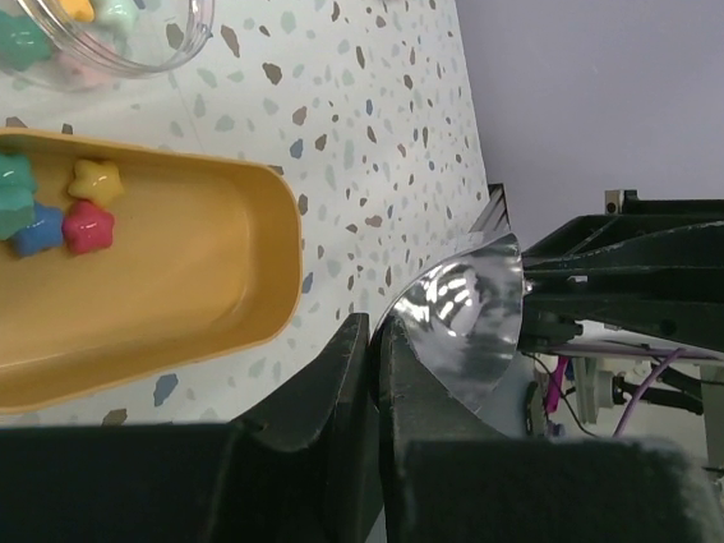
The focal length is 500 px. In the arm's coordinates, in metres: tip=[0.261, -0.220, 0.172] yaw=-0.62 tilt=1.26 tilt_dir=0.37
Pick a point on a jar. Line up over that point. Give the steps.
Jar: at (90, 7)
Where the gripper would land: (77, 307)
Error right in the image: about -0.012 m (measured parallel to the ground, though from here the point appears right of the landing spot)
Error up in the image: about 0.134 m
Image right, in the arm's axes = (cos(yaw), sin(yaw)) = (cos(-0.62), sin(-0.62)) = (0.814, -0.581)
Image up, in the arm's axes = (-sin(yaw), cos(yaw)) = (0.581, 0.814)
Move = error right * image right + error up * image up = -0.012 * (0.814, -0.581) + 0.134 * (0.581, 0.814) = (0.068, 0.116) m
New position = tip + move = (0.261, -0.220) + (0.068, 0.116) = (0.329, -0.104) m
Length of the move = sqrt(0.068^2 + 0.116^2) = 0.134 m
Already lined up (within 0.02 m)? 0.134 >= 0.02, so no
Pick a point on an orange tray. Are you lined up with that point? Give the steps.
Orange tray: at (197, 281)
Where the gripper would land: (77, 307)
Error right in the image: about 0.066 m
Error up in the image: about 0.012 m
Image right, in the arm's axes = (cos(yaw), sin(yaw)) = (cos(-0.62), sin(-0.62)) = (0.814, -0.581)
Image up, in the arm's axes = (-sin(yaw), cos(yaw)) = (0.581, 0.814)
Move = error right * image right + error up * image up = 0.066 * (0.814, -0.581) + 0.012 * (0.581, 0.814) = (0.061, -0.029) m
New position = tip + move = (0.261, -0.220) + (0.061, -0.029) = (0.322, -0.249) m
Length of the move = sqrt(0.061^2 + (-0.029)^2) = 0.068 m
Lined up (within 0.02 m)? 0.068 >= 0.02, so no
